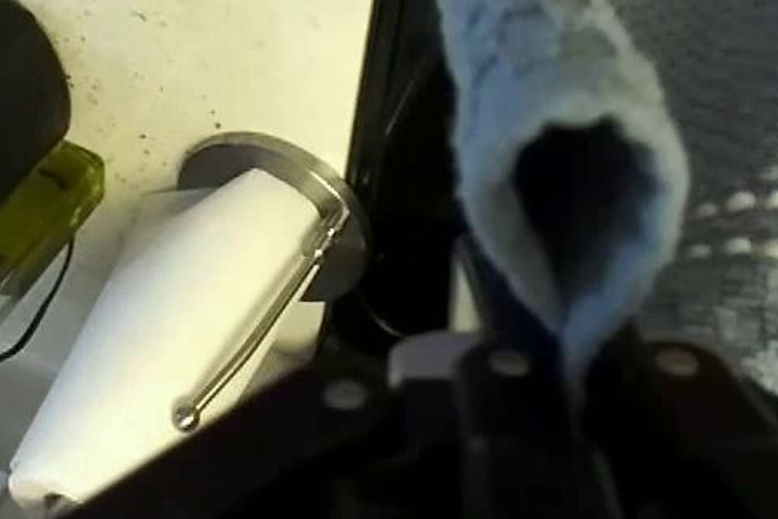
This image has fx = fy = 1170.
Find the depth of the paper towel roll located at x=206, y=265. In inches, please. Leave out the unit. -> 32.8
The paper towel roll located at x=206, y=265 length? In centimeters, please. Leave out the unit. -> 29.4
